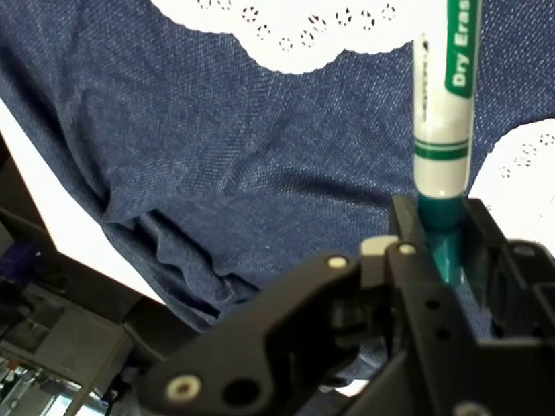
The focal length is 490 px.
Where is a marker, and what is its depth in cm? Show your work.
Position in the image: (443, 87)
Endpoints: (412, 108), (473, 110)
Size in the image = sqrt((473 - 412)**2 + (110 - 108)**2) = 61 px
Real size ~ 1.8 cm
Depth = focal length * real size / size in the image = 490 * 1.8 / 61 = 14.5 cm
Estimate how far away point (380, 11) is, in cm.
31.2
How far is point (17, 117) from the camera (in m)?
0.558
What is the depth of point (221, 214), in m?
0.614
